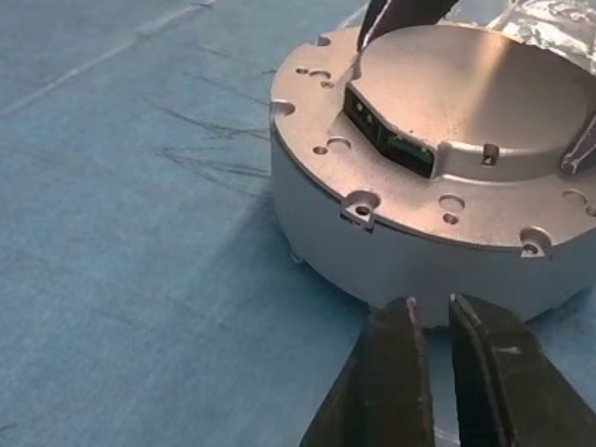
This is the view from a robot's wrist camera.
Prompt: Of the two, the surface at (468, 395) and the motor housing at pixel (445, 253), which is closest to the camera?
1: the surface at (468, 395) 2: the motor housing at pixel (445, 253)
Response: 1

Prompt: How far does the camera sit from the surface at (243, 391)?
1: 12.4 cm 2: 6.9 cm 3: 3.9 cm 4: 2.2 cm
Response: 1

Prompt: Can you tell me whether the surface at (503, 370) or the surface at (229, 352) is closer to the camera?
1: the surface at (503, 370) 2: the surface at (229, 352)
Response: 1

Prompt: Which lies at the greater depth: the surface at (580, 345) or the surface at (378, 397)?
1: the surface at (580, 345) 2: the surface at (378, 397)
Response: 1

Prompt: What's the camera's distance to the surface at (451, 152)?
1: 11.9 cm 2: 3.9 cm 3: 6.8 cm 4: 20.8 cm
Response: 1

